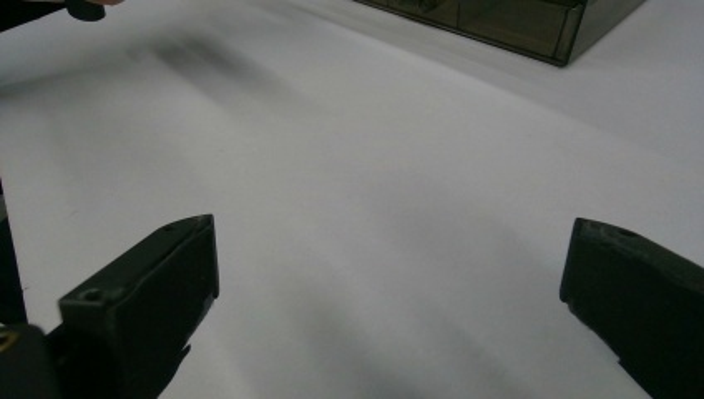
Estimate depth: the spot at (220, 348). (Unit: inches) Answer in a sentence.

The distance from the camera to the spot at (220, 348) is 5.6 in.

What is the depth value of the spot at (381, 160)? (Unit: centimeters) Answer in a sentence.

From where the picture was taken, the spot at (381, 160) is about 19.1 cm away.

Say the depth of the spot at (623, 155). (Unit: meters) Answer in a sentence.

Along the camera's viewing axis, the spot at (623, 155) is 0.166 m out.

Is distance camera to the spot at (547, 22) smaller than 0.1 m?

Nope.

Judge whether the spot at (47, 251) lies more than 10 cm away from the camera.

Yep.

